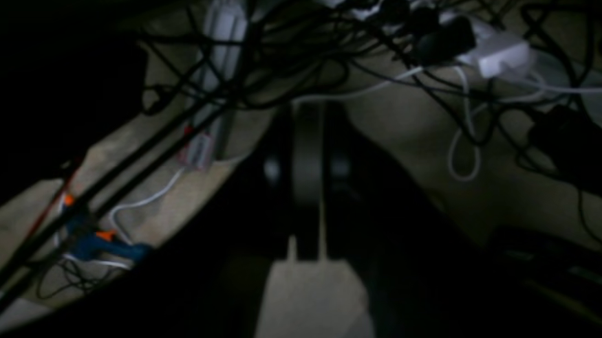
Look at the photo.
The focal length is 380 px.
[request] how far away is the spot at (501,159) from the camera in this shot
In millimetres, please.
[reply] around 358 mm
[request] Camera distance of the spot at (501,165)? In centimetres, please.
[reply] around 36.1 cm
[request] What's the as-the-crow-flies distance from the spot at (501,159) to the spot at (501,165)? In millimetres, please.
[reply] around 6 mm
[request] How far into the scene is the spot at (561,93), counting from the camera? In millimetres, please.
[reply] around 320 mm
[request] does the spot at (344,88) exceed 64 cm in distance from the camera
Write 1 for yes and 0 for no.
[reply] 0
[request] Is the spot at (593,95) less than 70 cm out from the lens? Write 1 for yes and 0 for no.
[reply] 1
